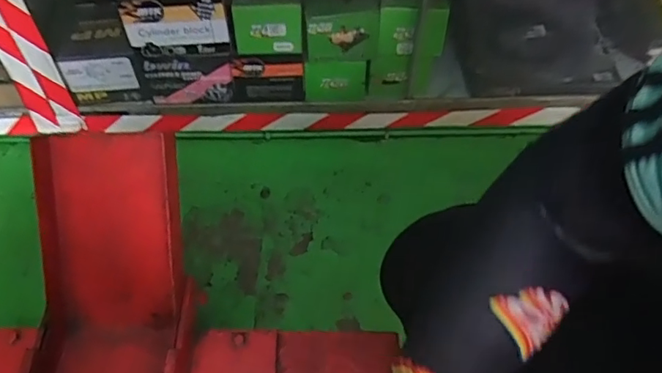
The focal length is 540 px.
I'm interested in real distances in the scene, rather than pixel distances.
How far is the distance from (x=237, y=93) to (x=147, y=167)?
15.94 inches

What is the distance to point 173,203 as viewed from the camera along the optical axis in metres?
0.608

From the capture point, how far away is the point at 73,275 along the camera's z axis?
64.8 cm

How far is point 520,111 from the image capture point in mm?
1086

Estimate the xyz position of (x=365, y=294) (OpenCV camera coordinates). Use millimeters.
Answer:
(55, 178, 877)

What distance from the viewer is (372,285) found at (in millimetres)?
889

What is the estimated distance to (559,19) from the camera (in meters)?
1.192

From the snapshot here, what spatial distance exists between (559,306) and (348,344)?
12.88 inches

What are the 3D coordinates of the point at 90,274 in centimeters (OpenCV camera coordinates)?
(-30.4, 11.1, 65.1)

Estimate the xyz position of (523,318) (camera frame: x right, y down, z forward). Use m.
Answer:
(0.134, 0.093, 0.382)

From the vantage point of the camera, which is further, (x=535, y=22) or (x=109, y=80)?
(x=535, y=22)

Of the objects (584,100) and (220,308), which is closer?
(220,308)

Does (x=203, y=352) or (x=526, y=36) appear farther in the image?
(x=526, y=36)

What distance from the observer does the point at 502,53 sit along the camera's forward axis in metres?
1.120

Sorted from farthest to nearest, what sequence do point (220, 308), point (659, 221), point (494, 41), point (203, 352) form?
point (494, 41)
point (220, 308)
point (203, 352)
point (659, 221)

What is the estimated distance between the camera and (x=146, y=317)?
2.197ft

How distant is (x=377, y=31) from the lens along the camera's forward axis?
0.950 meters

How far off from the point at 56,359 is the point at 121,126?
0.560m

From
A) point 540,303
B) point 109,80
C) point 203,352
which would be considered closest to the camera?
point 540,303

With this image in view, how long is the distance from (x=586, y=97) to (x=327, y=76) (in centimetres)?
49.1

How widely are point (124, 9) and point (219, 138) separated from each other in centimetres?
30.5

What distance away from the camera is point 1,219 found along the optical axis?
3.229 ft

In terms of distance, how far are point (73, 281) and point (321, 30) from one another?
56.2 cm
